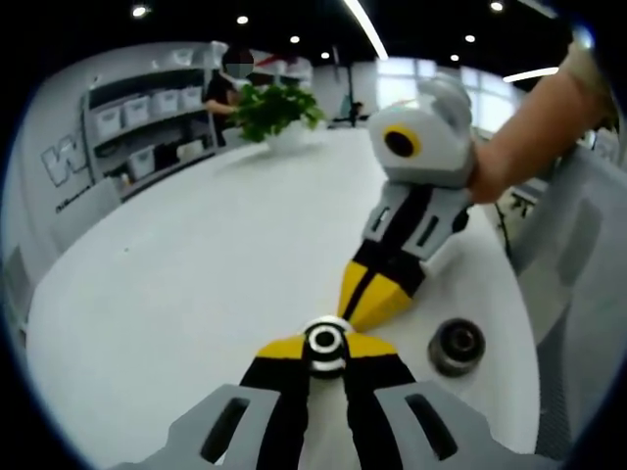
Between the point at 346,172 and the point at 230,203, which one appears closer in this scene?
the point at 230,203

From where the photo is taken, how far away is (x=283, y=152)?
729 millimetres

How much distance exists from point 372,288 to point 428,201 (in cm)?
8.1

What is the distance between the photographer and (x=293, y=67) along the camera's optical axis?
2961mm

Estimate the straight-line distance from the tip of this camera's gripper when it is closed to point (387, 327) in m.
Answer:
0.056

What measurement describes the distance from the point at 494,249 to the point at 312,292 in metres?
0.234

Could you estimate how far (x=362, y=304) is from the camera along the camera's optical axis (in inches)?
5.49

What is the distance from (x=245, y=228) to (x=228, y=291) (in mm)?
122

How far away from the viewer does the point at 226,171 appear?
2.062ft

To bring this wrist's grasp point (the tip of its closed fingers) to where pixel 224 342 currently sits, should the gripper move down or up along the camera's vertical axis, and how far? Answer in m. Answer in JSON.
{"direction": "down", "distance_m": 0.023}

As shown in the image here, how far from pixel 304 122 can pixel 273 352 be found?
795mm

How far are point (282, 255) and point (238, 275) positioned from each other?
0.054m

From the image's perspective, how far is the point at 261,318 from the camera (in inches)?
6.32

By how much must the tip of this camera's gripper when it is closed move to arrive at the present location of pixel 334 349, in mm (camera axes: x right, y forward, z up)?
(5, -1, -8)

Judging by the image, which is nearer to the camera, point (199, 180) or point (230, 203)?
point (230, 203)

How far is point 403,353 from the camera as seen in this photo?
0.124 meters

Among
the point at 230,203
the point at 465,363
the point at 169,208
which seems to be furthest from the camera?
the point at 169,208

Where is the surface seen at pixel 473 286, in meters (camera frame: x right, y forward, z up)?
(0.150, 0.162, -0.045)

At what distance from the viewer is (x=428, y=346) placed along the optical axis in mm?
122

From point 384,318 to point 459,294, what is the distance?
0.273ft

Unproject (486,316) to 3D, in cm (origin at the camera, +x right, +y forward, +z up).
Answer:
(14.5, 13.2, -6.7)

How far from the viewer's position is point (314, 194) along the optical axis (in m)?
0.367

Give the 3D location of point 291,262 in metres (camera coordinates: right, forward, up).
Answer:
(-0.031, 0.217, -0.024)

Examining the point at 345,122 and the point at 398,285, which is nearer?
the point at 398,285

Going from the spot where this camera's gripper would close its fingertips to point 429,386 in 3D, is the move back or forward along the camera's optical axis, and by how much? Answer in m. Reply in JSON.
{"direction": "back", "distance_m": 0.061}

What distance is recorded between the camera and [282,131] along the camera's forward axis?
2.194ft

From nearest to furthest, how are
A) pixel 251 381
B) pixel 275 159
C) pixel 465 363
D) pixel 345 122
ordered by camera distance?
pixel 251 381
pixel 465 363
pixel 275 159
pixel 345 122
